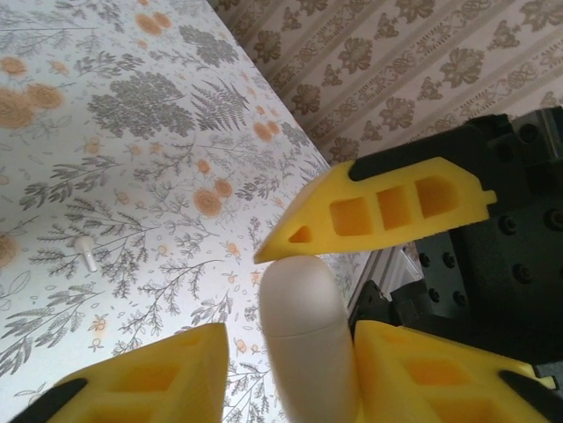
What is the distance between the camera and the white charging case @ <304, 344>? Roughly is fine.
Close to 3 inches.
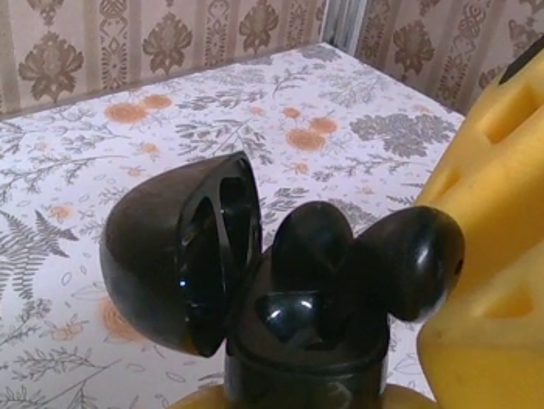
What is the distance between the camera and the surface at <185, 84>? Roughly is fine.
Close to 27 inches.
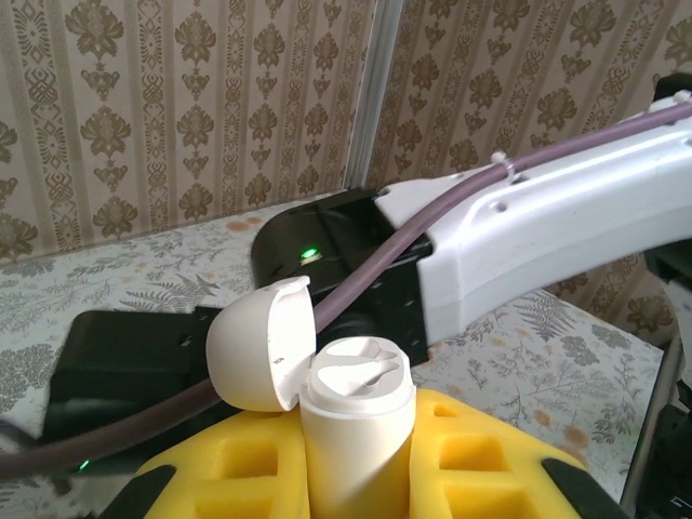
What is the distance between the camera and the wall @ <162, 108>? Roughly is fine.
Close to 26 inches.
